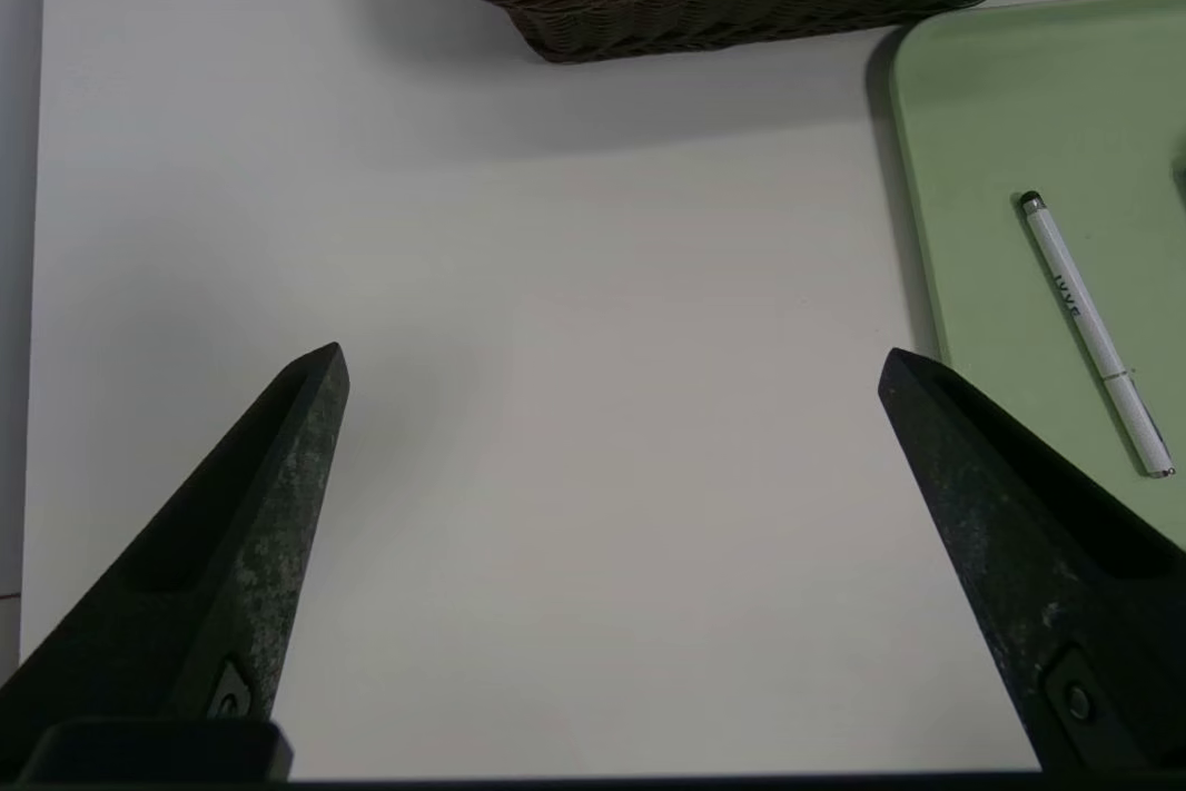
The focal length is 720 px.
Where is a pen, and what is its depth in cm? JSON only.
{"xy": [1096, 328], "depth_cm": 31.8}
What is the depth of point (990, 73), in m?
0.350
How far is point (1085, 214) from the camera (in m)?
0.335
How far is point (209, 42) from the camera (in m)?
0.375
